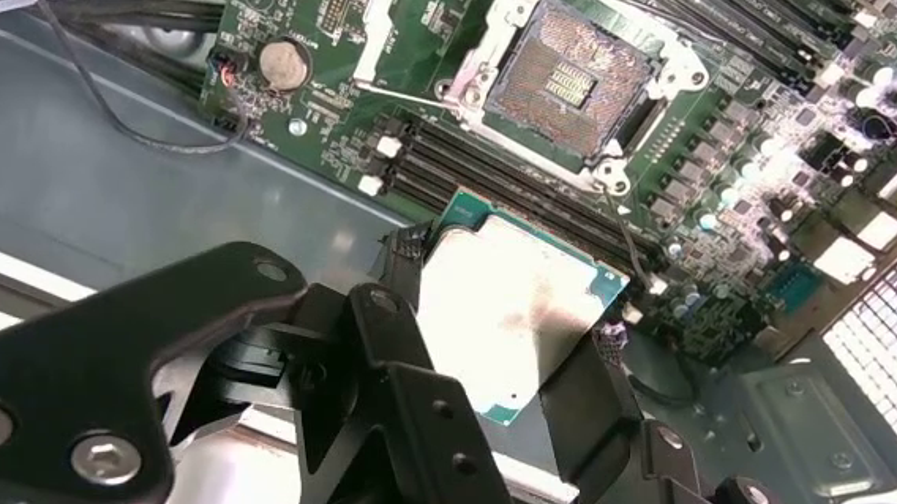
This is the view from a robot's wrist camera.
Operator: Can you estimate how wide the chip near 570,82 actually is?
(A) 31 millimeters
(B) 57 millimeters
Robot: (B)
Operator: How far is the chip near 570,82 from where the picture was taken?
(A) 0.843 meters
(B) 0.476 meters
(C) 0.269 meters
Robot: (C)
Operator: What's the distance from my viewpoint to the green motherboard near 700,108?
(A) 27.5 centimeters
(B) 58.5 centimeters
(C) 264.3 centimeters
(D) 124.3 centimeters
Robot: (A)
